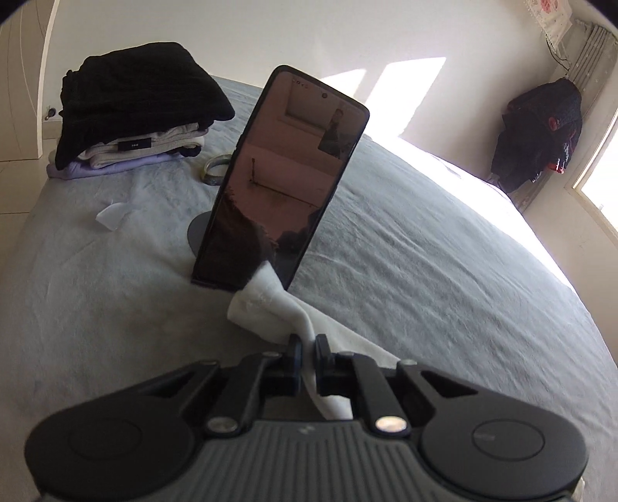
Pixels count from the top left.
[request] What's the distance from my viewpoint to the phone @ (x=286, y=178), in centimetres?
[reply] The phone @ (x=286, y=178) sits about 18.4 cm away.
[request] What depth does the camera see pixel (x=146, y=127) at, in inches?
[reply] It's about 8.5 in away.
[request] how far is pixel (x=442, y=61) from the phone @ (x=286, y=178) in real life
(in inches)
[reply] ~68.9 in
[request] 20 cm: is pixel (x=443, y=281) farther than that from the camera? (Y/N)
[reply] Y
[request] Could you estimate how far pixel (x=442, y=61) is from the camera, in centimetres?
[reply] The camera is 120.9 cm from pixel (x=442, y=61).
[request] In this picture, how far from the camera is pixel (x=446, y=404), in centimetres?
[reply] 6.4 cm from the camera.
